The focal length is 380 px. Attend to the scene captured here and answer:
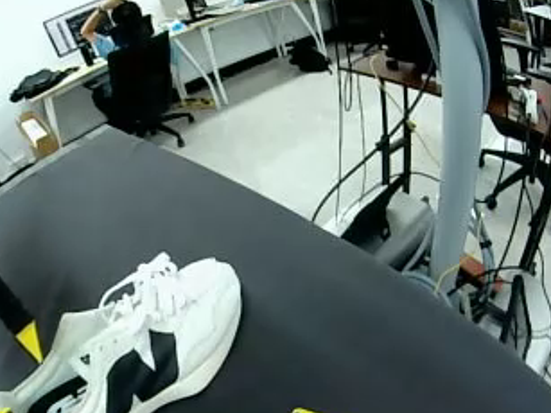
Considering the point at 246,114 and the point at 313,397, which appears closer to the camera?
the point at 313,397

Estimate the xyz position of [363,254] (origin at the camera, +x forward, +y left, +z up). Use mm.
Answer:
(468, -112, -55)

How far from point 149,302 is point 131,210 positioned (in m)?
0.346

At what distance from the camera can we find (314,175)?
208.1 centimetres

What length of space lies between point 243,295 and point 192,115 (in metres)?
2.910

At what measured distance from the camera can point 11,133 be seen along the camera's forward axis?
8.497 ft

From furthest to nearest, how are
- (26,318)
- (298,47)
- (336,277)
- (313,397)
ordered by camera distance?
1. (298,47)
2. (336,277)
3. (313,397)
4. (26,318)

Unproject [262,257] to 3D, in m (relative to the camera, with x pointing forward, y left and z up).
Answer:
(0.487, 0.016, -0.065)

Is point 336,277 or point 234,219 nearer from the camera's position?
point 336,277

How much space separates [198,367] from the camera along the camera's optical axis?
13.24 inches

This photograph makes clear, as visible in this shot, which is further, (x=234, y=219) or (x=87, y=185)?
(x=87, y=185)

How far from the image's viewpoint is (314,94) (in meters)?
3.103

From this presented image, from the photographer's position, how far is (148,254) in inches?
20.75

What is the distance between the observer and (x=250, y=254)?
497 millimetres

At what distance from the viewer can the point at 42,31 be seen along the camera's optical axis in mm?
2478

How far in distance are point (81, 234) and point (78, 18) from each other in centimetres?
289.5

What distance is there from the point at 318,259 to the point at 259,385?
18.1cm

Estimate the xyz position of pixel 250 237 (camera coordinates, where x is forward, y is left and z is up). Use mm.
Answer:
(523, 35, -43)

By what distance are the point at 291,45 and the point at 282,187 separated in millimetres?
2943

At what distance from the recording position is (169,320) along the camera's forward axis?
0.334m

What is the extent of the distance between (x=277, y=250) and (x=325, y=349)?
16.3 centimetres

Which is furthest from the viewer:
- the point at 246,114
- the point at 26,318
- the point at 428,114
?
the point at 246,114

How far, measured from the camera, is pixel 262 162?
227.1 centimetres
